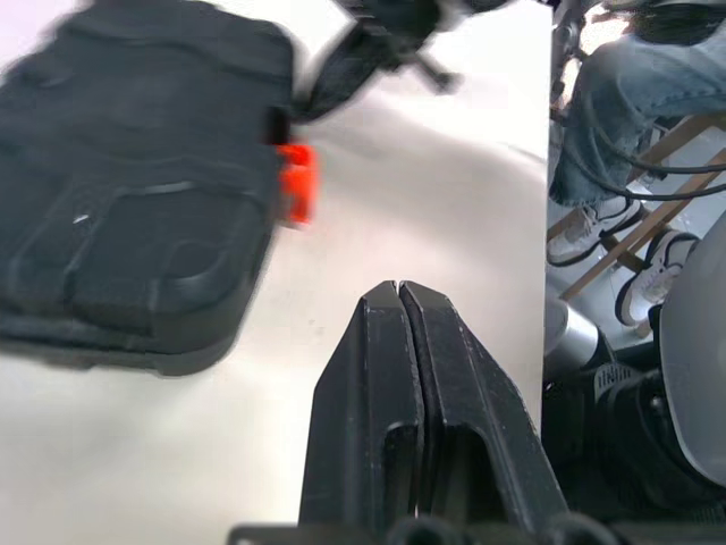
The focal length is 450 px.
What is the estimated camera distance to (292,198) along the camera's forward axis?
235 mm

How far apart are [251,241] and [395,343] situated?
12.3 centimetres

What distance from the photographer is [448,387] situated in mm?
63

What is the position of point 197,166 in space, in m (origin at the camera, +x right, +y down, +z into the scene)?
(-0.069, -0.045, 0.188)

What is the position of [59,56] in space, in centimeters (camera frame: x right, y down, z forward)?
(-13.9, -10.0, 20.5)

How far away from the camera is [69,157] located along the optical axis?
0.17 metres

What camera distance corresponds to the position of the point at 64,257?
0.487ft

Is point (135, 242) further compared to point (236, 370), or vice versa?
point (236, 370)

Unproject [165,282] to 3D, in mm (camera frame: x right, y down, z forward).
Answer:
(-67, 3, 152)

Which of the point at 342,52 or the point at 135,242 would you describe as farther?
the point at 342,52

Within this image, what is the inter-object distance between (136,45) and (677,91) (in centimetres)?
108.2

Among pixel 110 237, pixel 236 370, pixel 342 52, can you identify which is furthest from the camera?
pixel 342 52

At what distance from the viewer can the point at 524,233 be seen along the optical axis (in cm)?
31.6

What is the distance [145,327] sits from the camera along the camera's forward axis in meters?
0.15

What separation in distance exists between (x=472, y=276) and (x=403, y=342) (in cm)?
21.5

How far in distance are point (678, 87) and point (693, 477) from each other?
3.158ft

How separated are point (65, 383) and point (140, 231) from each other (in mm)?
72

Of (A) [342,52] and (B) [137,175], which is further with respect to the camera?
(A) [342,52]

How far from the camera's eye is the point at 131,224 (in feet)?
0.53

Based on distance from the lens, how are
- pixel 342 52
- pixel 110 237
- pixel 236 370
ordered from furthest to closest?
pixel 342 52
pixel 236 370
pixel 110 237

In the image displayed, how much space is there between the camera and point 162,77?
21.7 centimetres

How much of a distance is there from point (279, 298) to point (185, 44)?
145mm

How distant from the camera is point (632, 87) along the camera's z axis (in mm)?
954
